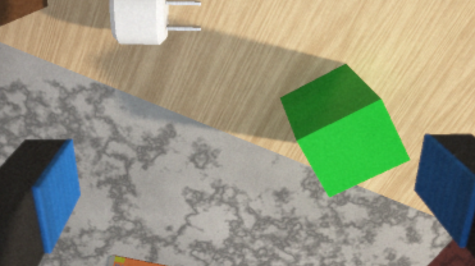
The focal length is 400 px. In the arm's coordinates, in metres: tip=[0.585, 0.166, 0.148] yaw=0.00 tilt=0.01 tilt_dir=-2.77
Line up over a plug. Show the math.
Plug: pixel (144, 14)
Going straight down, the gripper lands at: (233, 58)
Offset right in the image ≈ -0.043 m
Offset up in the image ≈ 0.029 m
Image right, in the arm's axes = (cos(yaw), sin(yaw)) = (cos(0.00), sin(0.00)) = (1.000, 0.000)
Image up, in the arm's axes = (-sin(yaw), cos(yaw)) = (0.000, 1.000)
Move = offset right × image right + offset up × image up = -0.043 × (1.000, 0.000) + 0.029 × (0.000, 1.000) = (-0.043, 0.029) m
Goal = tip + move = (0.585, 0.166) + (-0.043, 0.029) = (0.542, 0.195) m
Length of the move = √((-0.043)² + 0.029²) = 0.052 m
Lined up before the move (within 0.02 m)? 0.052 ≥ 0.02, so no
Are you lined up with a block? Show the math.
Block: pixel (343, 129)
Going straight down, the gripper lands at: (233, 58)
Offset right in the image ≈ 0.048 m
Offset up in the image ≈ -0.019 m
Image right, in the arm's axes = (cos(yaw), sin(yaw)) = (cos(0.00), sin(0.00)) = (1.000, 0.000)
Image up, in the arm's axes = (-sin(yaw), cos(yaw)) = (0.000, 1.000)
Move = offset right × image right + offset up × image up = 0.048 × (1.000, 0.000) + (-0.019) × (0.000, 1.000) = (0.048, -0.019) m
Goal = tip + move = (0.585, 0.166) + (0.048, -0.019) = (0.633, 0.147) m
Length of the move = √(0.048² + (-0.019)²) = 0.052 m
Lined up (within 0.02 m)? 0.052 ≥ 0.02, so no
